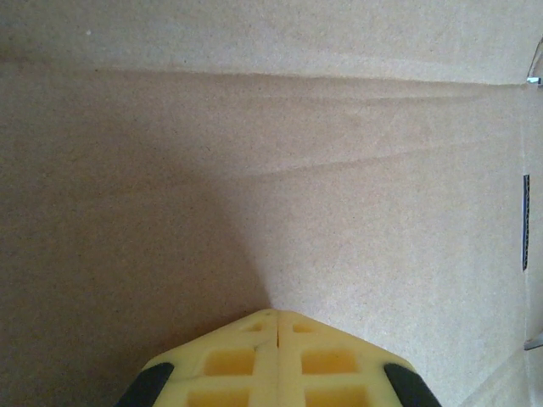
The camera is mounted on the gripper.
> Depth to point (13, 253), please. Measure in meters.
0.063
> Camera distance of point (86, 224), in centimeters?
7.0
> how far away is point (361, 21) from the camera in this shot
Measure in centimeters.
11.0
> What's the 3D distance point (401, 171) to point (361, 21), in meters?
0.055
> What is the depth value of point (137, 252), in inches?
3.0
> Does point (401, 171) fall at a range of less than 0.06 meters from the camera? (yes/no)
no
